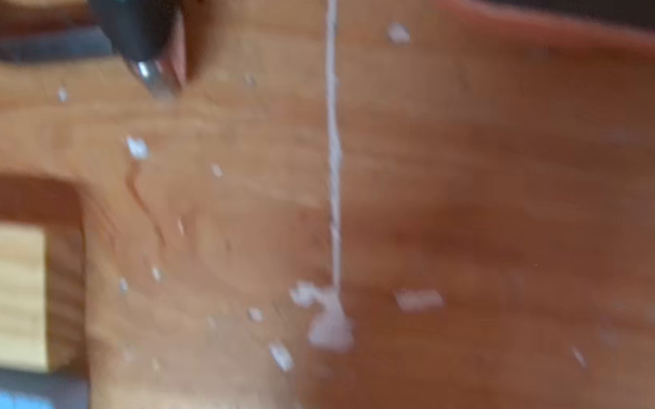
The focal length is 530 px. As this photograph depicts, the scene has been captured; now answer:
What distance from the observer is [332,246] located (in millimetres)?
122

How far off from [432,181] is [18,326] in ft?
0.32

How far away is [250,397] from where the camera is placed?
0.13 metres

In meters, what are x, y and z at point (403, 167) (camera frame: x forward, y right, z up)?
(0.119, 0.017, 0.007)

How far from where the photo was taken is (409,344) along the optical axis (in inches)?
4.70

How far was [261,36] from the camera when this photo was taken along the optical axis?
12.3cm

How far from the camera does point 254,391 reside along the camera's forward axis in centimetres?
12.6

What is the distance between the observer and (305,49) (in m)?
0.12

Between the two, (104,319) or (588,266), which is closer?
(588,266)

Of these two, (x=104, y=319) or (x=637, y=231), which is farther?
(x=104, y=319)

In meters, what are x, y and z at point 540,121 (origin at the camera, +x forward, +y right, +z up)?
(0.114, 0.045, 0.016)

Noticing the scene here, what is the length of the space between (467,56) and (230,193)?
59 millimetres

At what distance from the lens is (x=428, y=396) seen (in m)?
0.12

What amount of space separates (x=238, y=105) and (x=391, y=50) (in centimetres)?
3.6

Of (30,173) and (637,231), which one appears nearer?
(637,231)

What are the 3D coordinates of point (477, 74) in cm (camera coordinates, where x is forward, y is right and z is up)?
(11.6, 3.2, 2.5)

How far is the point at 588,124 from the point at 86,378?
13.0 centimetres

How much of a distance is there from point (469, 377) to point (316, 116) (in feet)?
0.21

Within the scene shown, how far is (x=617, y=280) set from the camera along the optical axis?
111mm

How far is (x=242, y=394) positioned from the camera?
0.13 meters

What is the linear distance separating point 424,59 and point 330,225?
0.04 meters
